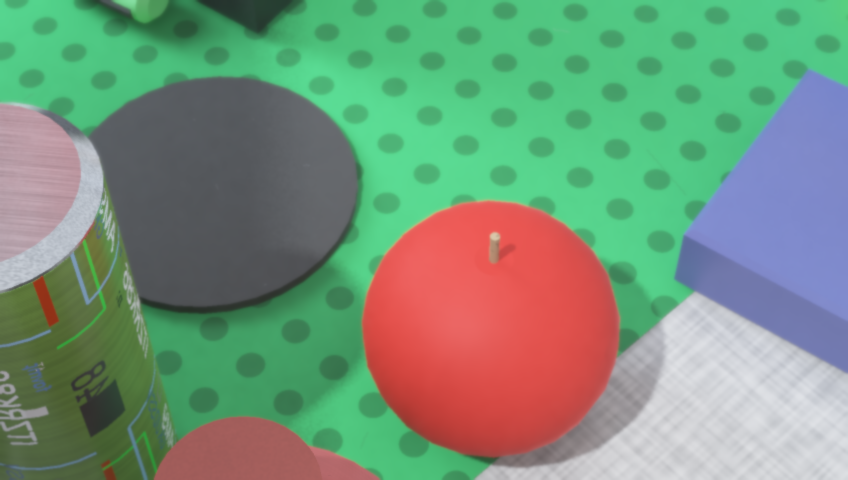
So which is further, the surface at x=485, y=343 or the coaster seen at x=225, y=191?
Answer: coaster seen at x=225, y=191
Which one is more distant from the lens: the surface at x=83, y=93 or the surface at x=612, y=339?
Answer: surface at x=83, y=93
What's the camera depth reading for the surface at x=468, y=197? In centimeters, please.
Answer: 49.3
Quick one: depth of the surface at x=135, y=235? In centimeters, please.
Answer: 48.0
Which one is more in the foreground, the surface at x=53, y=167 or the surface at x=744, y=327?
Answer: surface at x=53, y=167
